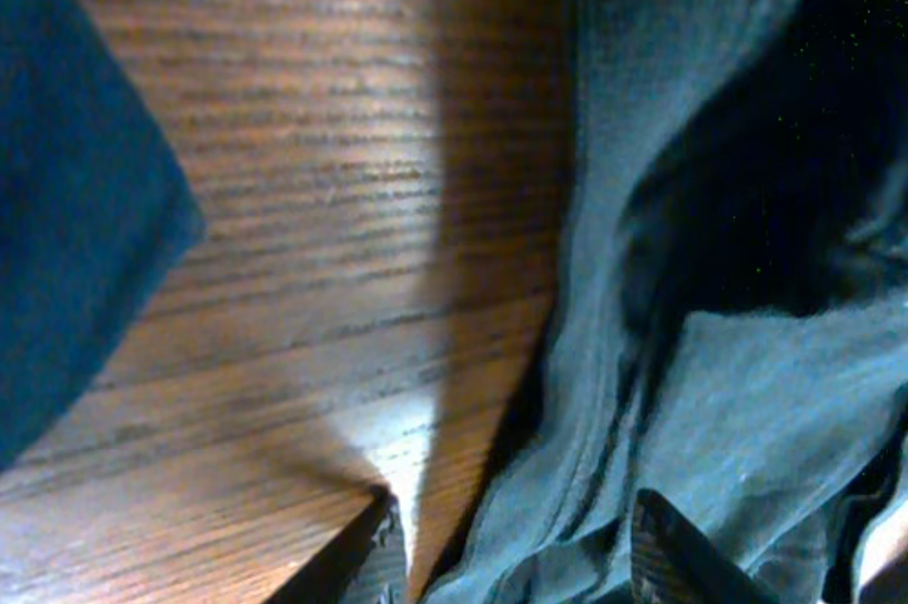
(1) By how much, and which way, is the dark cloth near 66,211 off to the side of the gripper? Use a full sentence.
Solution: Relative to the jaws, the side-to-side position of the dark cloth near 66,211 is 3.7cm left.
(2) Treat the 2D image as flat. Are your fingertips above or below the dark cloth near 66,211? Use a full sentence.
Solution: In the 2D image, the fingertips are below the dark cloth near 66,211.
